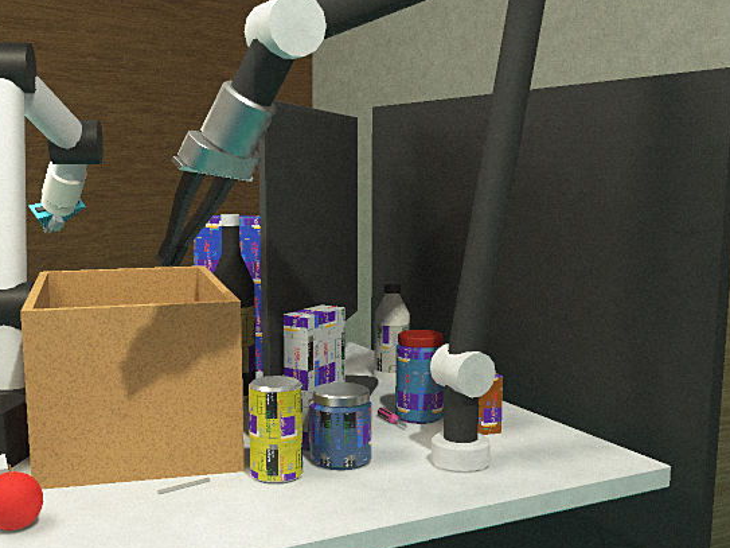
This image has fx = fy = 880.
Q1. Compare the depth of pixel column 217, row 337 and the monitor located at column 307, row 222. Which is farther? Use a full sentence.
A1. Out of pixel column 217, row 337 and the monitor located at column 307, row 222, the one further from the camera is the monitor located at column 307, row 222.

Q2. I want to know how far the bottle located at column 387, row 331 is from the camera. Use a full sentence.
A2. The bottle located at column 387, row 331 appears at a camera distance of 156.7 centimeters.

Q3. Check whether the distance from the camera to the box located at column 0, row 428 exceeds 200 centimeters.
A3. no

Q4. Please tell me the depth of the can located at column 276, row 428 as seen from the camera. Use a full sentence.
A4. The camera is separated from the can located at column 276, row 428 by 105.6 centimeters.

